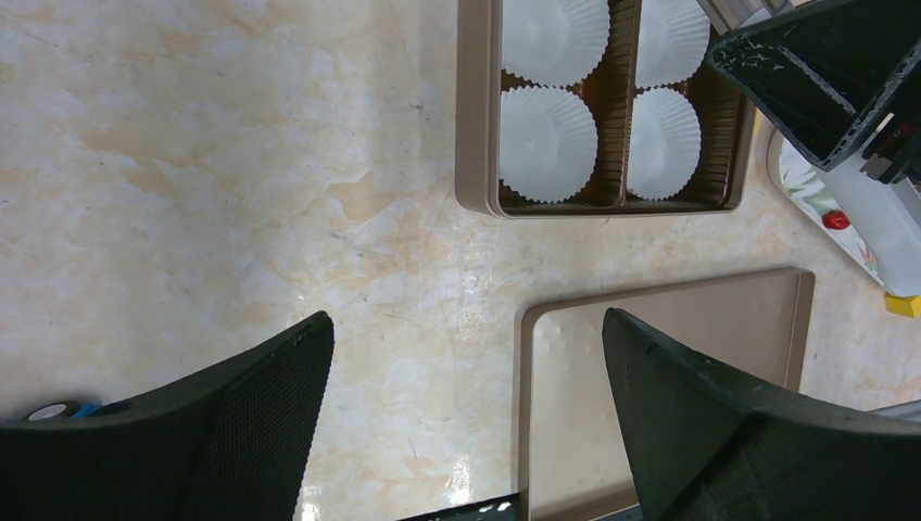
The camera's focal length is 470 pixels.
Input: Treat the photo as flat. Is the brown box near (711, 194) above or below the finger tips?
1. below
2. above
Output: 2
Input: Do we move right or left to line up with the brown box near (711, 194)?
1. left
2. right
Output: 2
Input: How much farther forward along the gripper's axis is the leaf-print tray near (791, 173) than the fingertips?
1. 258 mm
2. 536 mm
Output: 1
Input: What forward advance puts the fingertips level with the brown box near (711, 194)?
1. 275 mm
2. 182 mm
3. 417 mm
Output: 2
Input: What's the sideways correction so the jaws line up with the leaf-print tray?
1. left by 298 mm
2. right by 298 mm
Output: 2
